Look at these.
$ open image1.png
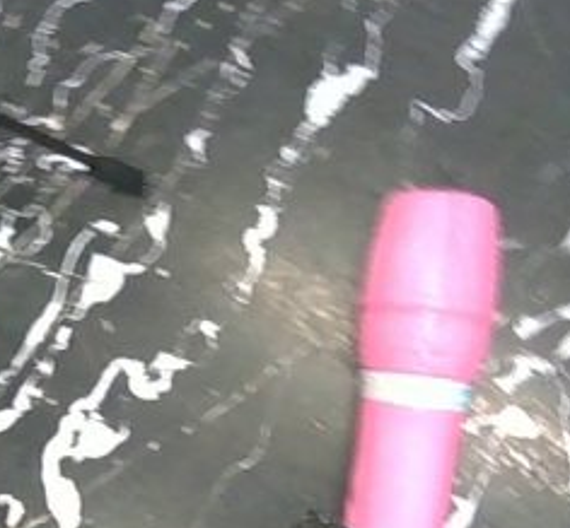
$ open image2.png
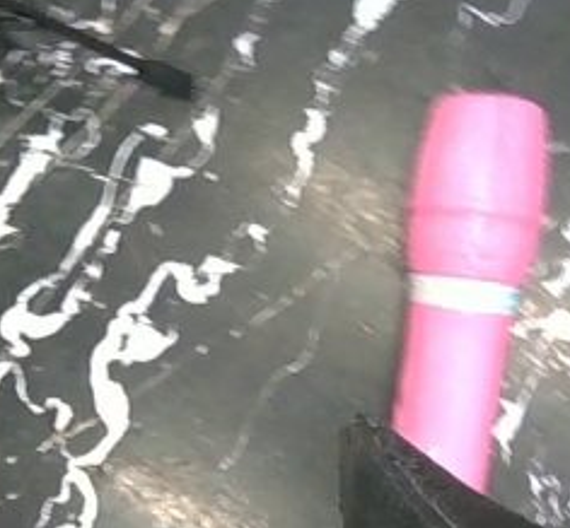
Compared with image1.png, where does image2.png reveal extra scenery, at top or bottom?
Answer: Bottom.
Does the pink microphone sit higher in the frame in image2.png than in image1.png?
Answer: Yes.
